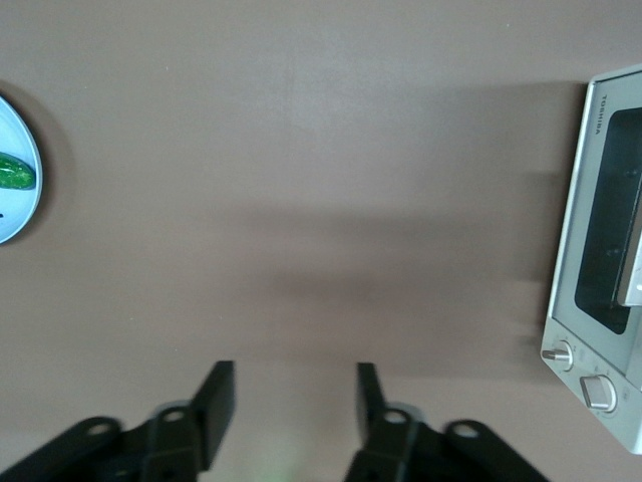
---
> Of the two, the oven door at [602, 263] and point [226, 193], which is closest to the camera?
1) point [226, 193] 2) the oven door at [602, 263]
2)
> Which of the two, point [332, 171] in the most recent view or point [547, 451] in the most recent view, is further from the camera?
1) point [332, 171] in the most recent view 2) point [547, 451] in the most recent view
2)
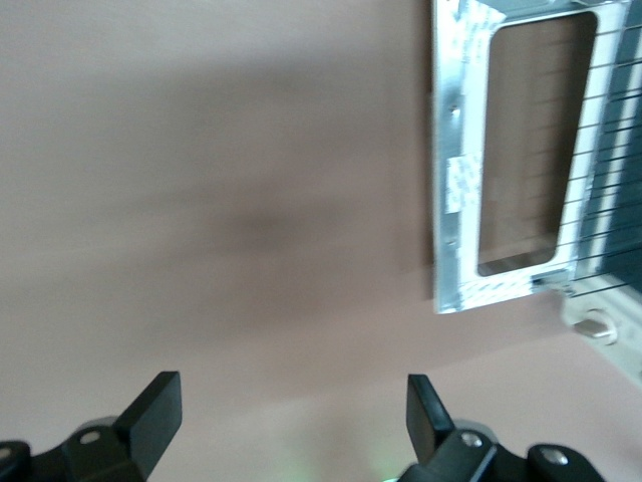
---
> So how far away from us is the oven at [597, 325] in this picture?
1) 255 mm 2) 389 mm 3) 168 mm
2)
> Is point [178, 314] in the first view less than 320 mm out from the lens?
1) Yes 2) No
2)
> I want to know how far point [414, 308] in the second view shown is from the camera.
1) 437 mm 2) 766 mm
1)
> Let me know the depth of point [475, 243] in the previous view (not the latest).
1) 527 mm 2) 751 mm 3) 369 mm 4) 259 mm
1)
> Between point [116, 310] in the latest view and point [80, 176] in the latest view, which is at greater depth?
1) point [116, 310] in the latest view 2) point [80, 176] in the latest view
1)
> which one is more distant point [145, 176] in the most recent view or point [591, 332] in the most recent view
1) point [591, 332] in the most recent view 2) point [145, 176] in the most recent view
1)
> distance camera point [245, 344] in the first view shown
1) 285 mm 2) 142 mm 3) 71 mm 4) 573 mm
4)
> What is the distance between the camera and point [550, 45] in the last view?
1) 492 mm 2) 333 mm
2)
